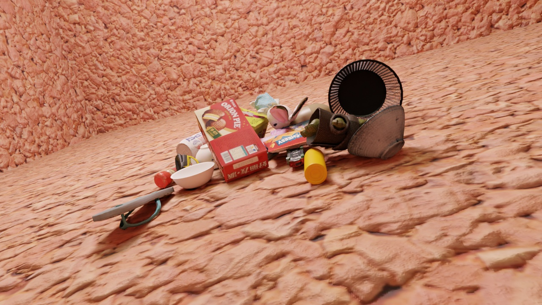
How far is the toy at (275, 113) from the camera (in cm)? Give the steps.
Edge pixels: (250, 102), (301, 108)
Real size across the line of sight ≈ 15.5 cm
Size in pixels = √((301 - 250)² + (108 - 102)²) = 51 px
Focal length ≈ 390 px
Depth = focal length · real size / size in pixels = 390 · 15.5 / 51 = 118.5 cm
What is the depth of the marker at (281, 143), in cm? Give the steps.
Edge pixels: (267, 142), (306, 140)
Real size across the line of sight ≈ 10.2 cm
Size in pixels = √((306 - 267)² + (142 - 140)²) = 39 px
Depth = focal length · real size / size in pixels = 390 · 10.2 / 39 = 102.0 cm
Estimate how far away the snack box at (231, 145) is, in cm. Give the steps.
Edge pixels: (216, 103), (250, 174)
Real size across the line of sight ≈ 19.7 cm
Size in pixels = √((250 - 216)² + (174 - 103)²) = 79 px
Depth = focal length · real size / size in pixels = 390 · 19.7 / 79 = 97.3 cm
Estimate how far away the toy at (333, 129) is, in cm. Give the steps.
Edge pixels: (301, 134), (364, 119)
Real size across the line of sight ≈ 13.9 cm
Size in pixels = √((364 - 301)² + (134 - 119)²) = 65 px
Depth = focal length · real size / size in pixels = 390 · 13.9 / 65 = 83.4 cm
